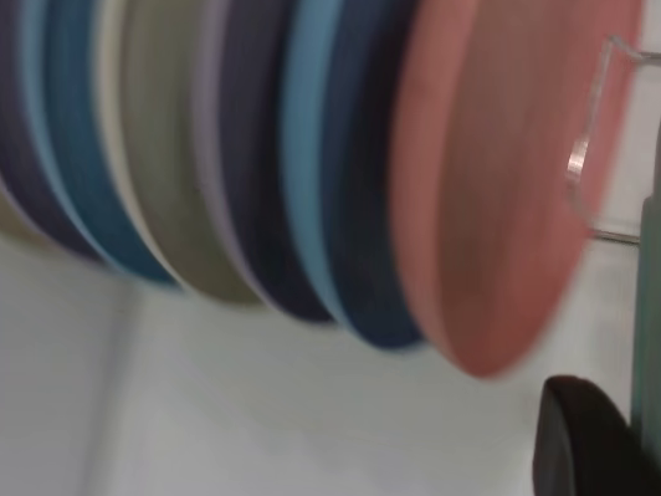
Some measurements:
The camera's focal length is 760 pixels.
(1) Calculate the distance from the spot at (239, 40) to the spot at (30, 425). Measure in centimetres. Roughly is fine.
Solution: approx. 37 cm
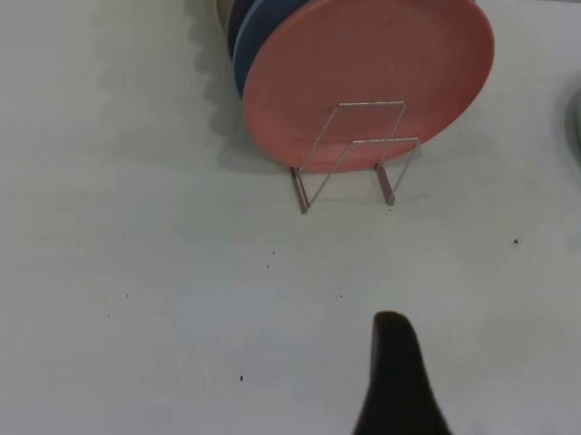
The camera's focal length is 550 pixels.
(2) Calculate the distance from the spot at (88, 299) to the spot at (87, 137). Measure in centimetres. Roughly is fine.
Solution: approx. 15 cm
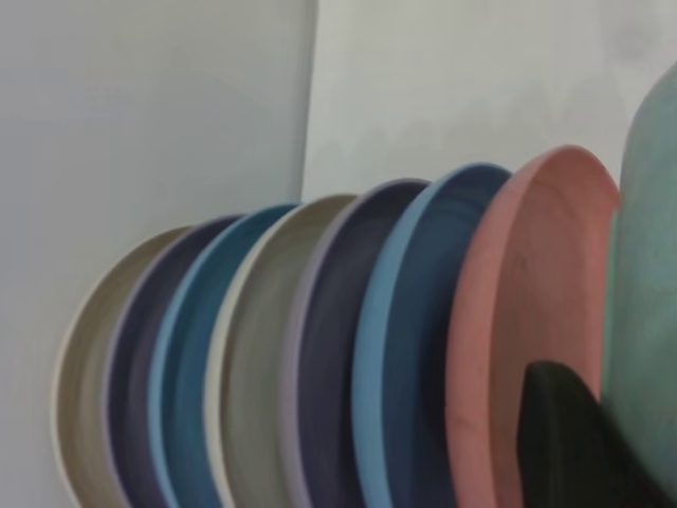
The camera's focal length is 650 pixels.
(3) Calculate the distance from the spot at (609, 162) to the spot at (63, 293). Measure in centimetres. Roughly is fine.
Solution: approx. 34 cm
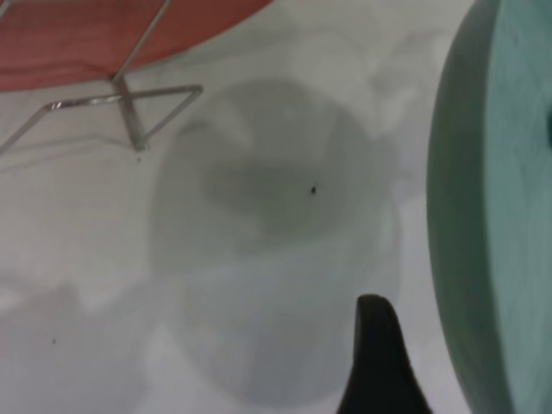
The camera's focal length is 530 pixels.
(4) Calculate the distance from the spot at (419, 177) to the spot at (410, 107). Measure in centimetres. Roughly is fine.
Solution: approx. 6 cm
